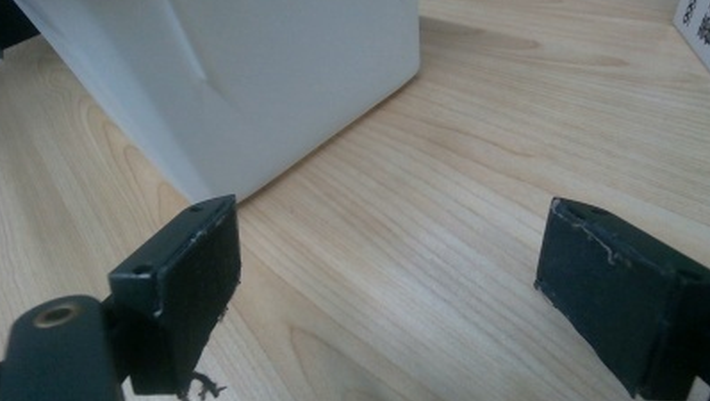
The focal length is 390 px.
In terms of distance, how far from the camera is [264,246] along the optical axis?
172 mm

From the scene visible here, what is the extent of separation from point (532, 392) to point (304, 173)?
0.445ft

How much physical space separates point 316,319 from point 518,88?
16.7cm

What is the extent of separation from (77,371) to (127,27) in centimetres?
11.0

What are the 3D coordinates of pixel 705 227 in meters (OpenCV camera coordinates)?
(0.127, 0.010, 0.140)

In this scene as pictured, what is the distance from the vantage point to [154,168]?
22.8 cm

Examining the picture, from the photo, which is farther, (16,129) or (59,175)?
(16,129)

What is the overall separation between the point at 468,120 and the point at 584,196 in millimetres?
71

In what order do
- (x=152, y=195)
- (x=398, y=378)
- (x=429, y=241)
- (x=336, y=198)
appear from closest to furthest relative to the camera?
(x=398, y=378)
(x=429, y=241)
(x=336, y=198)
(x=152, y=195)

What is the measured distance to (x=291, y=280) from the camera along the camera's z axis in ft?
0.515

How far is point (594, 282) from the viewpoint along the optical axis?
0.079 m

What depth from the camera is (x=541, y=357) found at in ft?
0.396

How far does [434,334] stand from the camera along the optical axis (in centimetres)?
13.2

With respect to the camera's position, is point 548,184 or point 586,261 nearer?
point 586,261

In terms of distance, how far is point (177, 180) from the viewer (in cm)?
16.5

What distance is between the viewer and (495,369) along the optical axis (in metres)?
0.121

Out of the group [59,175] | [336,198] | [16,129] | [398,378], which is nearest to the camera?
[398,378]

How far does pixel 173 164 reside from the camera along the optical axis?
0.155 metres

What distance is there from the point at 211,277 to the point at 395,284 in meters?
0.082

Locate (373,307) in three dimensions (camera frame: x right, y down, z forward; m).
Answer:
(0.007, 0.039, 0.143)

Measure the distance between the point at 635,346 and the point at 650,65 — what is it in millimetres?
203

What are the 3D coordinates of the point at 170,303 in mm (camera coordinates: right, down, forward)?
(-31, 17, 64)

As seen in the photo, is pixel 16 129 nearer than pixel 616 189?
No
